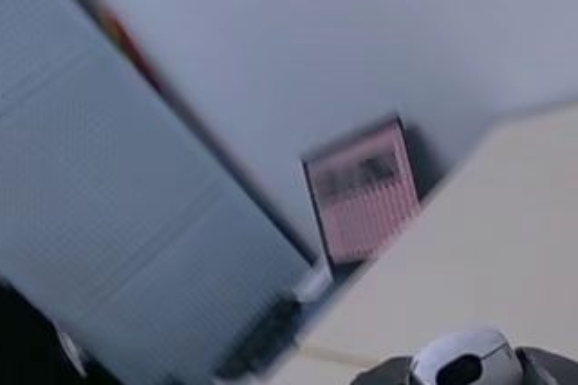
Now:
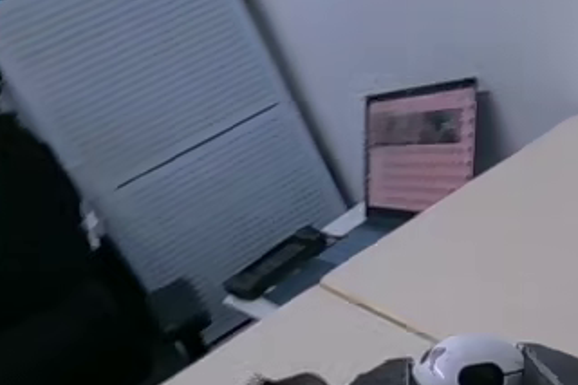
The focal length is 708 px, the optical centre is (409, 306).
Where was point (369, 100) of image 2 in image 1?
[306, 162]
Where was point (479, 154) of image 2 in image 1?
[419, 186]
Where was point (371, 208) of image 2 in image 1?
[335, 267]
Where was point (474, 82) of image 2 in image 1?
[398, 119]
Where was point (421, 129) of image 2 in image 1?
[362, 177]
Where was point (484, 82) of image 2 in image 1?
[407, 115]
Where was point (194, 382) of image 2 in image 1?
out of view
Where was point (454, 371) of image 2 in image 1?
moved
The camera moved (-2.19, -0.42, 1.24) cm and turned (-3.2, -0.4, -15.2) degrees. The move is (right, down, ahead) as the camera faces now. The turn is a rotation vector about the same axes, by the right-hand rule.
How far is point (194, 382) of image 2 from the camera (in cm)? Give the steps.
Match in image 1: out of view, so can't triangulate
Depth ≈ 63.8 cm
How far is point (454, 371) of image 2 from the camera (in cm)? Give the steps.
Match in image 1: it moved, so can't triangulate
Depth ≈ 9.9 cm
